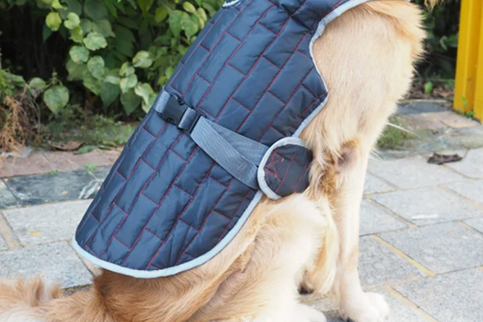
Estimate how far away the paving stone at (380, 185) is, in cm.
378.5
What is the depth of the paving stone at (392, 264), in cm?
293.0
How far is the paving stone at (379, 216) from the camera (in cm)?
334.2
